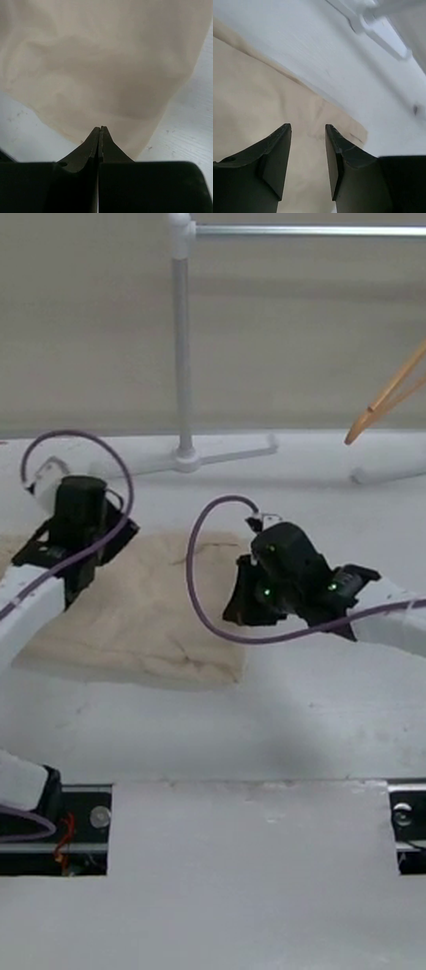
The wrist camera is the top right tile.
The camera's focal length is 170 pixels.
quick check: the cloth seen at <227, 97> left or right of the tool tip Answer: left
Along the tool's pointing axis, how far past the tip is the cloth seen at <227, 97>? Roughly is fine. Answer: 8cm
